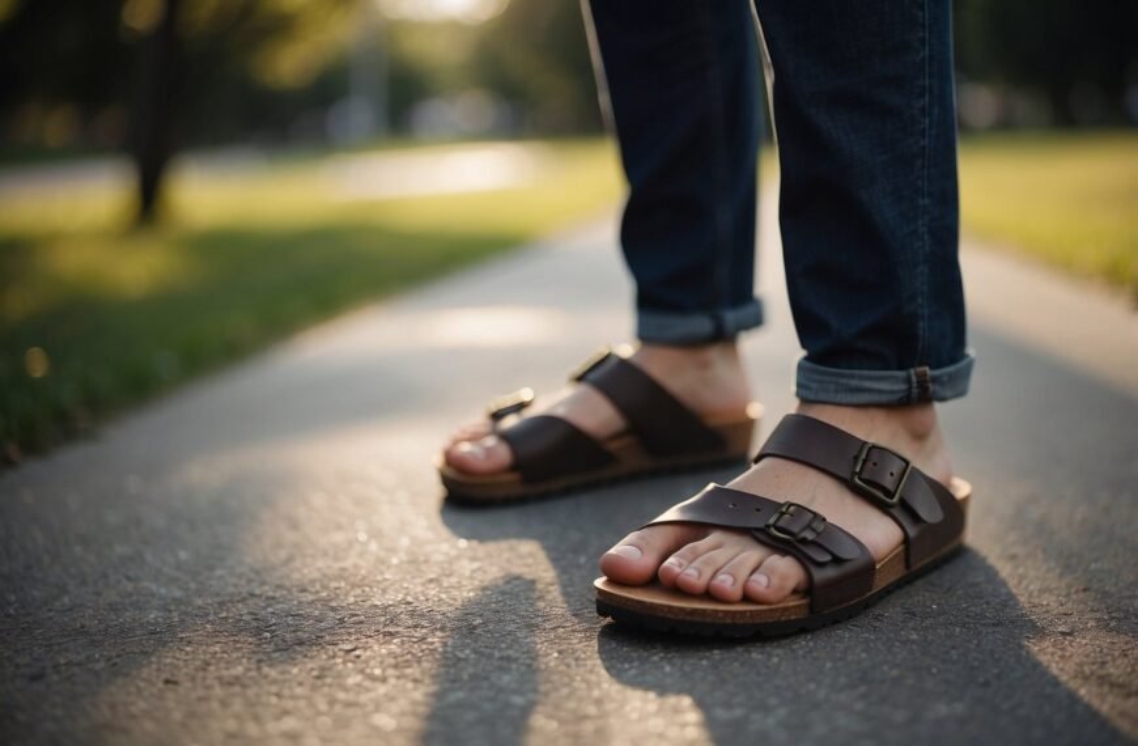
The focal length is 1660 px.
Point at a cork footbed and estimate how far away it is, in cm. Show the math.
Position in the image: (747, 611)
Edge pixels: (598, 611), (962, 543)
Size in the image = sqrt((962 - 598)^2 + (611 - 543)^2) = 370 px
Real size: about 23.8 cm
Distance from the camera = focal length * real size / size in the image = 1660 * 23.8 / 370 = 106.8 cm
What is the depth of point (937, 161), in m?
1.16
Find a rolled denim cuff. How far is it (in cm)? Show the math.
Position in the image: (883, 384)
Edge pixels: (795, 386), (971, 380)
Size in the image = sqrt((971 - 795)^2 + (386 - 380)^2) = 176 px
Real size: about 12.4 cm
Distance from the camera = focal length * real size / size in the image = 1660 * 12.4 / 176 = 117.0 cm
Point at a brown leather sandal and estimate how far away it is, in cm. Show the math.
Position in the image: (806, 541)
Edge pixels: (602, 614), (965, 483)
Size in the image = sqrt((965 - 602)^2 + (614 - 483)^2) = 386 px
Real size: about 26.0 cm
Distance from the camera = focal length * real size / size in the image = 1660 * 26.0 / 386 = 111.8 cm
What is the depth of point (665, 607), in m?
1.06
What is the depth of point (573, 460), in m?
1.39
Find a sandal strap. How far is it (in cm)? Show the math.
Position in the image: (790, 538)
Edge pixels: (696, 496), (871, 580)
Size in the image = sqrt((871 - 696)^2 + (580 - 496)^2) = 194 px
Real size: about 12.9 cm
Distance from the camera = focal length * real size / size in the image = 1660 * 12.9 / 194 = 110.4 cm
